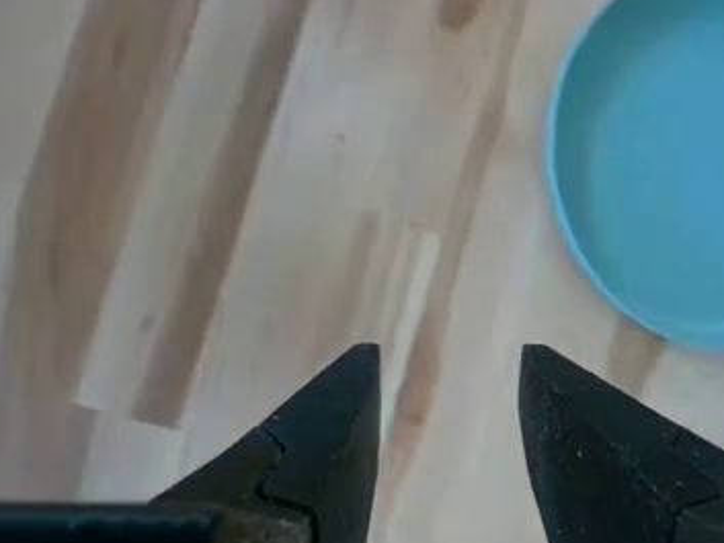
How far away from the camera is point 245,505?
0.060 metres

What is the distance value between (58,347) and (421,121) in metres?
0.183

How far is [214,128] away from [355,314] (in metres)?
0.102

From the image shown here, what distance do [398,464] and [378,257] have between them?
94 mm

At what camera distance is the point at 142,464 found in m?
0.287

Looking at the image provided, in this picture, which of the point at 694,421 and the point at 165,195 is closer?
the point at 165,195

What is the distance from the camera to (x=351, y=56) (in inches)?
11.67

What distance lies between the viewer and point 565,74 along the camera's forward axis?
0.291 metres

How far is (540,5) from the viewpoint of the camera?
30.7 centimetres

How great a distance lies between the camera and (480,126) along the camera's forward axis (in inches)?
11.98

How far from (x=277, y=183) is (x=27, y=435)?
0.147 m

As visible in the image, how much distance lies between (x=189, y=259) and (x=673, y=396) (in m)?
0.238

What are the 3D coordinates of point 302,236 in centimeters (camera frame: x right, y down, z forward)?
(-2.6, -1.5, 29.4)

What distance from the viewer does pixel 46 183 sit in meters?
0.281

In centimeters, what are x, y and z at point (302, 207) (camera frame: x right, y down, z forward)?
(-2.6, -2.8, 29.4)

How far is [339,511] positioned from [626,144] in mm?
289

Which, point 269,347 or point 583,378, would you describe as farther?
point 269,347

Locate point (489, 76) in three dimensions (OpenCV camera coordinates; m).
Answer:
(0.059, -0.091, 0.304)

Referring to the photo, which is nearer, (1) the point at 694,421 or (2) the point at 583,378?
(2) the point at 583,378

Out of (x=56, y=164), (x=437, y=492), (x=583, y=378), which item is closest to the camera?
(x=583, y=378)

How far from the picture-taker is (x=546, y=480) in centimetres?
9.0

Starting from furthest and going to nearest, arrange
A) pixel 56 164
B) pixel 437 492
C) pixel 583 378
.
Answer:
pixel 437 492 → pixel 56 164 → pixel 583 378

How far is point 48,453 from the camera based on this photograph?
28.2cm
